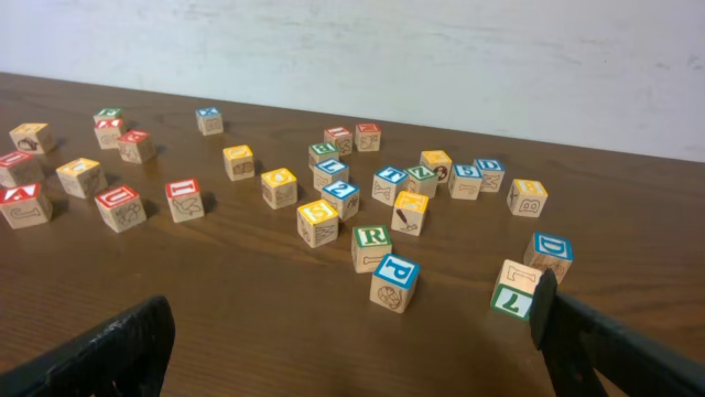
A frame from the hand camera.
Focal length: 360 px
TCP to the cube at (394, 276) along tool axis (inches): 6.1
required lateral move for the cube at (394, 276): right
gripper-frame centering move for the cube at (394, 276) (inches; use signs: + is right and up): 1.4, -3.9
